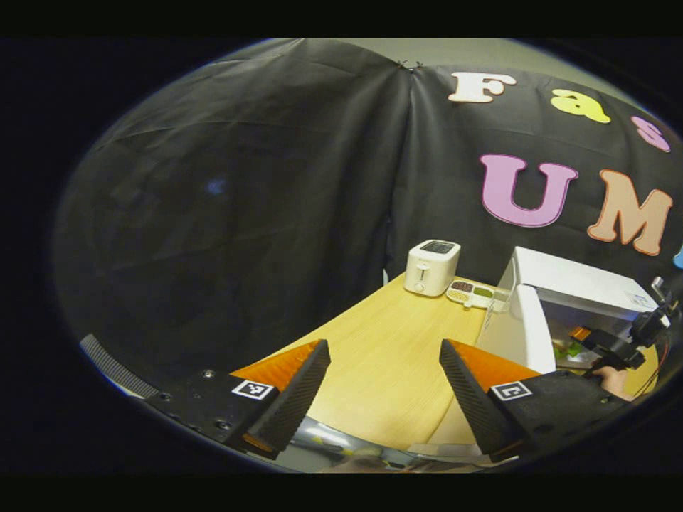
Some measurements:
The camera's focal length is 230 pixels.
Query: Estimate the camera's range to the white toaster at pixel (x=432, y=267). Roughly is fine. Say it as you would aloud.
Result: sixty centimetres
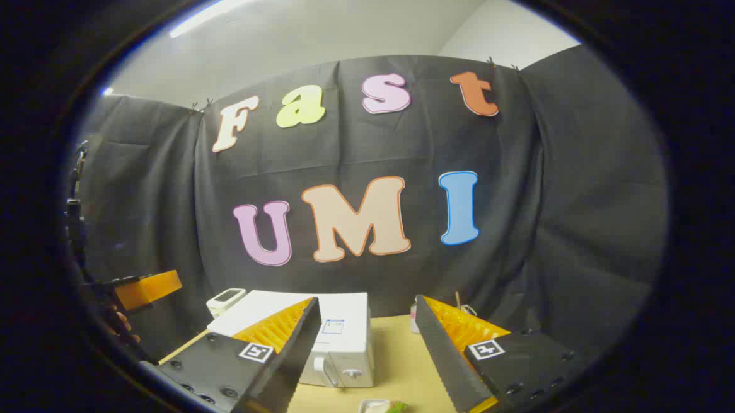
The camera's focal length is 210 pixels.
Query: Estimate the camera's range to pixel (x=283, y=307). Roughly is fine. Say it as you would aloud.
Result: forty-eight centimetres
